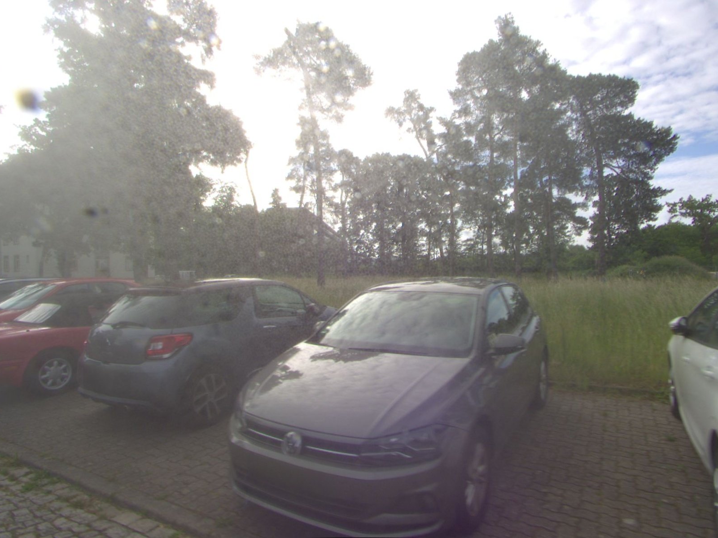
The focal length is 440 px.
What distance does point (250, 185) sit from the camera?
45.9 m

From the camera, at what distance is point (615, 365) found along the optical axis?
579cm

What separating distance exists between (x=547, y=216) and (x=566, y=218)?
247 cm

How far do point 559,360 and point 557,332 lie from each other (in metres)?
1.74

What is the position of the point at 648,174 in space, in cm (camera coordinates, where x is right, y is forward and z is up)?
(2607, 3968, 818)

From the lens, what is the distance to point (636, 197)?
128 ft

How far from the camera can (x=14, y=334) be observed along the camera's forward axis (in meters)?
5.43

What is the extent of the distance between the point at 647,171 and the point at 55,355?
155ft

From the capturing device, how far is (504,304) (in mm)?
4015

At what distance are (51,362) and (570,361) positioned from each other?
6907 millimetres

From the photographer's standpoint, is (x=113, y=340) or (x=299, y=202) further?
(x=299, y=202)

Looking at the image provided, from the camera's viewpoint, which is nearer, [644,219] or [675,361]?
[675,361]

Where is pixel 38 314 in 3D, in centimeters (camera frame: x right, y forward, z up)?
(-478, 661, -65)

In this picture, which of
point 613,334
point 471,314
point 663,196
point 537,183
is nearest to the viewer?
point 471,314

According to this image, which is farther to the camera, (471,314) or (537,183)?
(537,183)

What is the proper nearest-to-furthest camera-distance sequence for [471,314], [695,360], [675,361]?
[695,360] < [471,314] < [675,361]

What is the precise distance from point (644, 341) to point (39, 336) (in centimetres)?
831

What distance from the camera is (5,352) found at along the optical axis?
5327 millimetres

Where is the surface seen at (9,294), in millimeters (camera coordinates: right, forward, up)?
(-6539, 8281, -467)

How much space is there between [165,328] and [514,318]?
3.38 metres

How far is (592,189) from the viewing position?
38.4 metres

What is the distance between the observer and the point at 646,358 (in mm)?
5884

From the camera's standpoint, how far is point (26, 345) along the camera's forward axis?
547 cm
